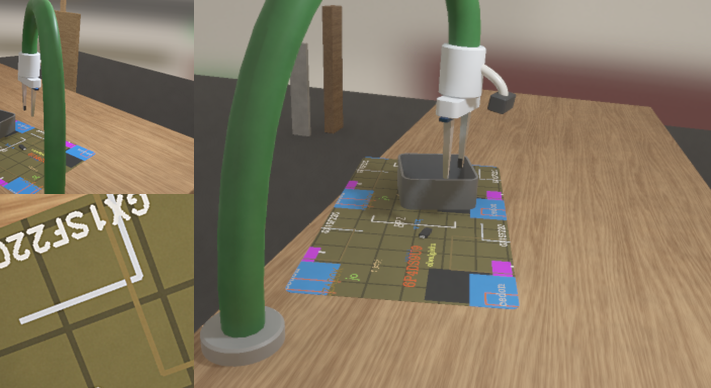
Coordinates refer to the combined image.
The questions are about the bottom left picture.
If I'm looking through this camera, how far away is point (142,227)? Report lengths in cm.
About 21.8 cm from the camera.
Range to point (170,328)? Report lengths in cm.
Approximately 21.9 cm.
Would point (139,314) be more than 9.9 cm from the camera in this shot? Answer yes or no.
Yes.
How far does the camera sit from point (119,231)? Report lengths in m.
Point (119,231) sits about 0.219 m away.
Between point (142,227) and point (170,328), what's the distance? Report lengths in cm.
Around 5.2 cm.
